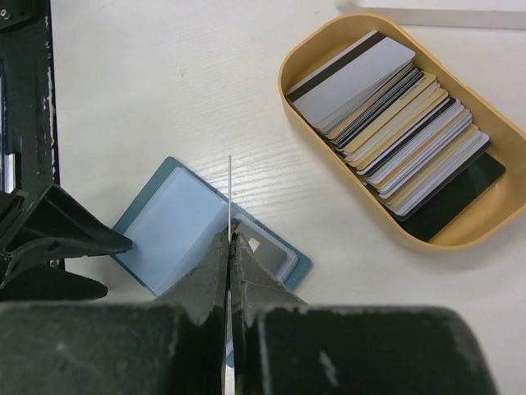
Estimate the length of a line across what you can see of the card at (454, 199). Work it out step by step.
Actual size: about 2.1 cm
Endpoints: (444, 187), (463, 210)
Apparent size = sqrt((463 - 444)^2 + (210 - 187)^2) = 30 px
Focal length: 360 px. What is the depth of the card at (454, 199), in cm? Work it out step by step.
Depth = focal length * actual size / apparent size = 360 * 2.1 / 30 = 25.2 cm
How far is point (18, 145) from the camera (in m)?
0.374
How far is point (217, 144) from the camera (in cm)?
32.2
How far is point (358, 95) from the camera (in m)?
0.254
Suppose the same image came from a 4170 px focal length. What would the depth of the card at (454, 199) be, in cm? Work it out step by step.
Depth = focal length * actual size / apparent size = 4170 * 2.1 / 30 = 291.9 cm
